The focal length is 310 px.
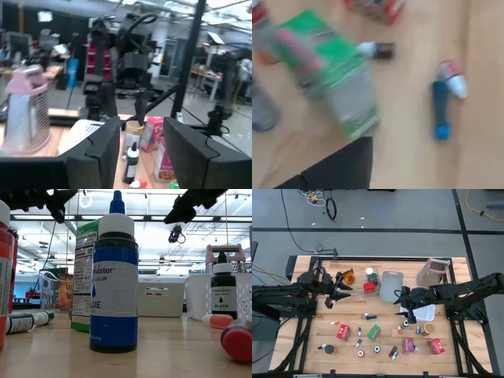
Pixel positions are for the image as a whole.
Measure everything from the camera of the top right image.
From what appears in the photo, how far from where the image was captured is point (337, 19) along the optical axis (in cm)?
41.9

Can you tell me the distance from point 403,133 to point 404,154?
0.023 m

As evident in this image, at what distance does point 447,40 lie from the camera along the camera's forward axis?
0.390 meters

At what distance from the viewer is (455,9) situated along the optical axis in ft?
1.371

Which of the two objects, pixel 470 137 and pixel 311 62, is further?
pixel 470 137

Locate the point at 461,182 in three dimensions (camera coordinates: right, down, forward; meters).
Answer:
(0.082, 0.087, 0.296)

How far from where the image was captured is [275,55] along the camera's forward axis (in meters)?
0.377

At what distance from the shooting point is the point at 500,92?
0.345 m

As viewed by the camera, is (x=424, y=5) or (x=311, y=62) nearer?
(x=311, y=62)

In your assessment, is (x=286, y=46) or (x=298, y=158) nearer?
(x=286, y=46)

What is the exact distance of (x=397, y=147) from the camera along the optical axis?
0.321m

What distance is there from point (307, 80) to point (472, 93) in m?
0.187

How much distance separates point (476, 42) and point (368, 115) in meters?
0.182

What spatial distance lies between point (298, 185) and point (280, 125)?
285 millimetres

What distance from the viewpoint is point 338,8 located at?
430 millimetres

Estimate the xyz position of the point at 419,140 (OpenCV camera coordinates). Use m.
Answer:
(0.044, 0.049, 0.322)

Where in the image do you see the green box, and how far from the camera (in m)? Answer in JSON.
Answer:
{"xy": [331, 74], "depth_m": 0.226}

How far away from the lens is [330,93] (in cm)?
23.3
